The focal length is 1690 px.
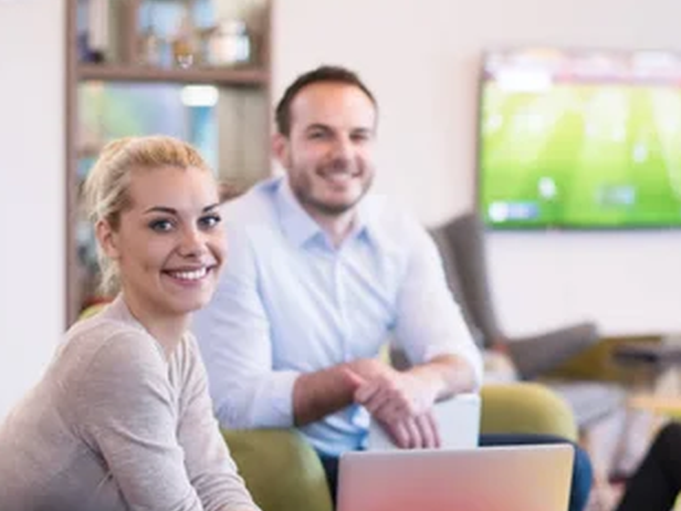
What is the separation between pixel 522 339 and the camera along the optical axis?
4691 millimetres

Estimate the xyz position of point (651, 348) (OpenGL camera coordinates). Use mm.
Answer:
(913, -274, -4921)

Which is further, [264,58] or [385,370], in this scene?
[264,58]

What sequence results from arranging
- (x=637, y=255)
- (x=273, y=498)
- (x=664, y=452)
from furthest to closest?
(x=637, y=255) → (x=664, y=452) → (x=273, y=498)

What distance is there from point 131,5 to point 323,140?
85.6 inches

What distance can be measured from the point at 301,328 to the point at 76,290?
6.82 feet

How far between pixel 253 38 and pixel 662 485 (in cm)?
225

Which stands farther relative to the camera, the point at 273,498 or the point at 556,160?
the point at 556,160

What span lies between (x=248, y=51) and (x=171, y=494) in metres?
3.26

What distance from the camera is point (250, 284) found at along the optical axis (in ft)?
7.85

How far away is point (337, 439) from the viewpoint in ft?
8.11

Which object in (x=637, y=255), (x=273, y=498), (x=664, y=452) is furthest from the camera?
(x=637, y=255)

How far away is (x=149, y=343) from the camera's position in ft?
5.14

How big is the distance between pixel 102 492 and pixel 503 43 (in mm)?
3577

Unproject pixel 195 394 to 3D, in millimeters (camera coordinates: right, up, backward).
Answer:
(-140, -135, -1655)

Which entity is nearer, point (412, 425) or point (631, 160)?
point (412, 425)

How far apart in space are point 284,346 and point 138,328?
0.88 meters

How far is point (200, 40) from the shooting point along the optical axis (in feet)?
15.3

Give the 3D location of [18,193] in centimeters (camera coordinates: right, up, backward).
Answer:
(-82, 16, -437)

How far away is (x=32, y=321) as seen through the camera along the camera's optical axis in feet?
14.4

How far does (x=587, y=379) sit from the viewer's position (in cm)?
509

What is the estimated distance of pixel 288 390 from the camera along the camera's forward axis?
7.60ft

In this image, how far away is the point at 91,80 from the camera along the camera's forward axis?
459cm
